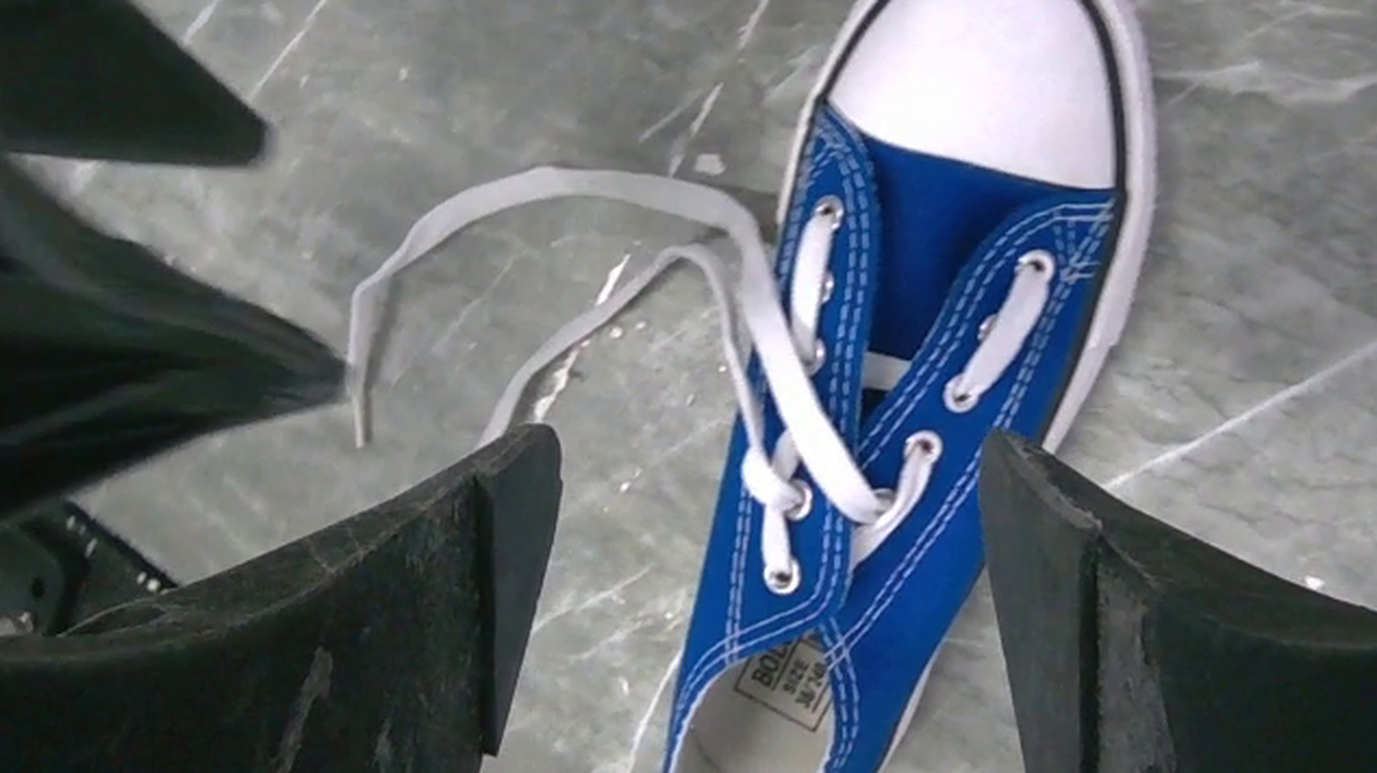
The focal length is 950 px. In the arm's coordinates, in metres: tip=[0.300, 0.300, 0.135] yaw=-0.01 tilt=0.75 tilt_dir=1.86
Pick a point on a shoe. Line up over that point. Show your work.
Shoe: at (930, 313)
Going straight down, the gripper lands at: (859, 365)
Error right in the picture ≈ 0.014 m
Error up in the picture ≈ 0.010 m
Picture right, in the arm's axes = (cos(yaw), sin(yaw)) = (cos(-0.01), sin(-0.01)) = (1.000, -0.010)
Picture up, in the arm's axes = (-sin(yaw), cos(yaw)) = (0.010, 1.000)
Move = error right × picture right + error up × picture up = 0.014 × (1.000, -0.010) + 0.010 × (0.010, 1.000) = (0.014, 0.010) m
Target = tip + move = (0.300, 0.300) + (0.014, 0.010) = (0.314, 0.310) m
Length of the move = √(0.014² + 0.010²) = 0.017 m
Already lined up (within 0.02 m)? 0.017 < 0.02, so yes
